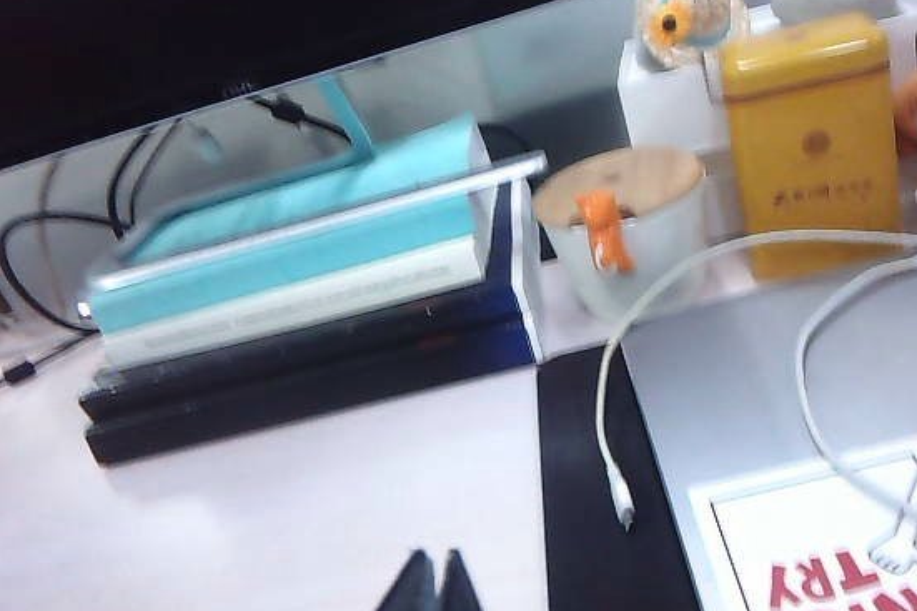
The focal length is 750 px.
Q: fingers to the laptop seen at (871,420) how far
(in millimeters)
A: 268
